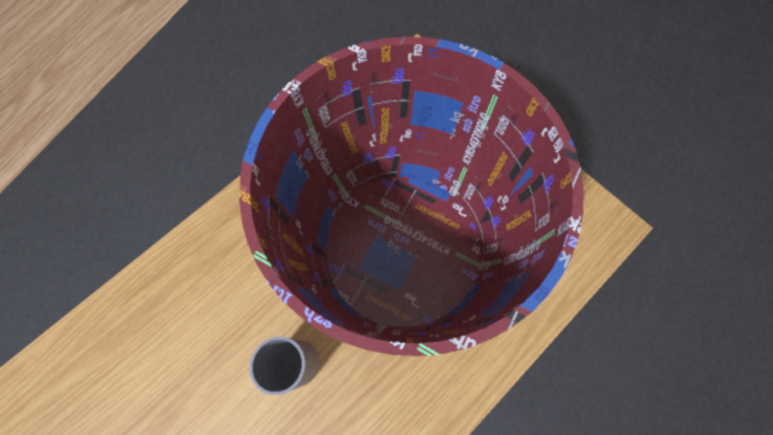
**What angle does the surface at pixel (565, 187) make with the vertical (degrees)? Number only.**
1

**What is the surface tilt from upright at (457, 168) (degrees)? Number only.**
11

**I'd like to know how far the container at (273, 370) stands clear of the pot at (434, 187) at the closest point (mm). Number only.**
23

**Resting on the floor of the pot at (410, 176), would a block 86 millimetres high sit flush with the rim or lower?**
Yes.

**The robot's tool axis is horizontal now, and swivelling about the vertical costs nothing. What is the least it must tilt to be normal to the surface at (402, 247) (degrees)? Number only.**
90

